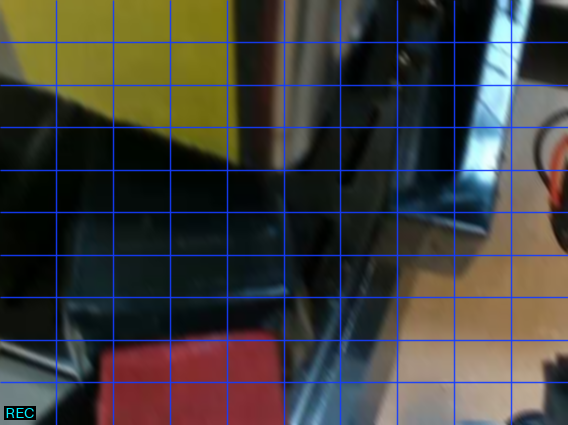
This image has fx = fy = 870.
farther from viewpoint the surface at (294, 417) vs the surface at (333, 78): the surface at (294, 417)
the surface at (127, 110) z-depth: 99 millimeters
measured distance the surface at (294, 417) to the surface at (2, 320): 91 millimeters
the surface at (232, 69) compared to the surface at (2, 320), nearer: the surface at (232, 69)
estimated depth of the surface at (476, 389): 321 millimeters
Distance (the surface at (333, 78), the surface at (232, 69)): 15 millimeters
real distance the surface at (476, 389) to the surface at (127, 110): 252 millimeters
